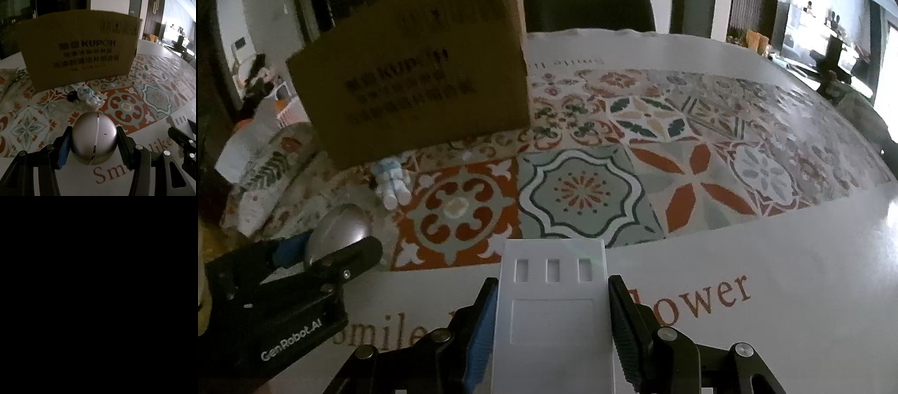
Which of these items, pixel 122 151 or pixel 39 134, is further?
pixel 39 134

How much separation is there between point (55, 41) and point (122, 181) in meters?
0.23

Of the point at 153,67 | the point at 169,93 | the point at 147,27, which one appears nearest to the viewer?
the point at 169,93

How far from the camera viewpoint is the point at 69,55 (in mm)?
156

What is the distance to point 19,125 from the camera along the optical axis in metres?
0.13

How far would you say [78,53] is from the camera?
0.525 feet

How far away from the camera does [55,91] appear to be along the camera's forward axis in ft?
0.64

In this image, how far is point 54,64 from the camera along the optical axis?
15.7 cm

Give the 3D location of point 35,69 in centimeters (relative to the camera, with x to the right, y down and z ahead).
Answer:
(-11.1, -5.4, 14.6)

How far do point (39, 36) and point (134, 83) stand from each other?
0.709 ft

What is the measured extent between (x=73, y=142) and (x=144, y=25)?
9.992 feet

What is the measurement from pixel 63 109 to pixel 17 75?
235mm

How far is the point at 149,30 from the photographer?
2.04m

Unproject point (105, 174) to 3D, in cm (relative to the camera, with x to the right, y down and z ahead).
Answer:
(1.1, 9.9, 10.0)

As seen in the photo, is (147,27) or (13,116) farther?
(147,27)

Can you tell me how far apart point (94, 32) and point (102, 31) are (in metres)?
0.01

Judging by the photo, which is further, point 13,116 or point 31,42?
point 13,116

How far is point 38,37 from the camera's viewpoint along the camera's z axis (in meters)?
0.11

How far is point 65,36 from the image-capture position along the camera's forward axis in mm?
128

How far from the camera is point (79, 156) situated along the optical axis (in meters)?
0.08

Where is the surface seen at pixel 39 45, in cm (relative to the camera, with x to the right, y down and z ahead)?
(-9.0, -8.4, 12.0)

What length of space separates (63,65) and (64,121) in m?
0.10

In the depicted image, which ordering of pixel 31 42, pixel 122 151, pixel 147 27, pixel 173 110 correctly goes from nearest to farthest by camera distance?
pixel 122 151 → pixel 31 42 → pixel 173 110 → pixel 147 27
